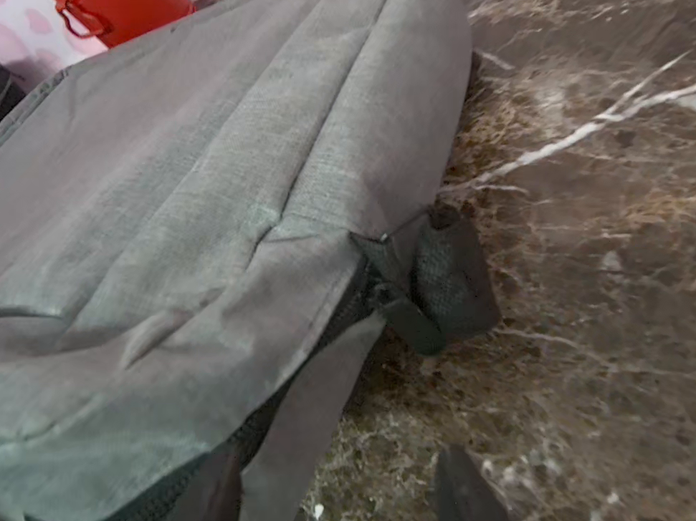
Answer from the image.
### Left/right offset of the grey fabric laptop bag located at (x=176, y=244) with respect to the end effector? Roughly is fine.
47 mm to the left

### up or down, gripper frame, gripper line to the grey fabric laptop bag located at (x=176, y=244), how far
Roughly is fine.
12 mm up

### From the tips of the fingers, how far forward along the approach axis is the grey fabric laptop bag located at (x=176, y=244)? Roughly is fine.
About 60 mm

